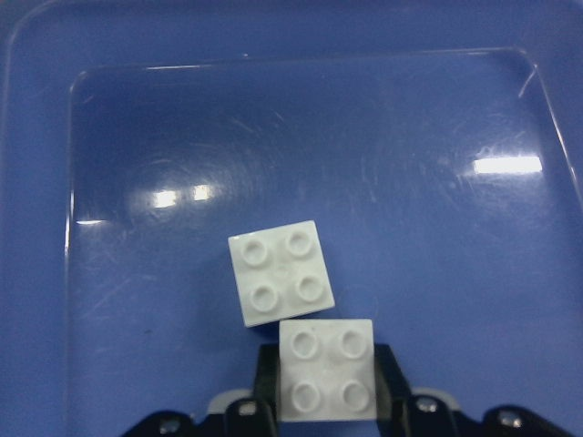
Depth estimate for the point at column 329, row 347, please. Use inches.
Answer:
5.5 inches
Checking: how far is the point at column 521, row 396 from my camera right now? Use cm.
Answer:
16.2 centimeters
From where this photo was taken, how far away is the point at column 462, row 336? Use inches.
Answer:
6.6 inches
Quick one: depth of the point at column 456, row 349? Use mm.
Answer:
165 millimeters
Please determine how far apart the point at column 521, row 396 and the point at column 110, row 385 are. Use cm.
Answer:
15.4 centimeters
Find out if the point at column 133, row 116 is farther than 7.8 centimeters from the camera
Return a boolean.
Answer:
true
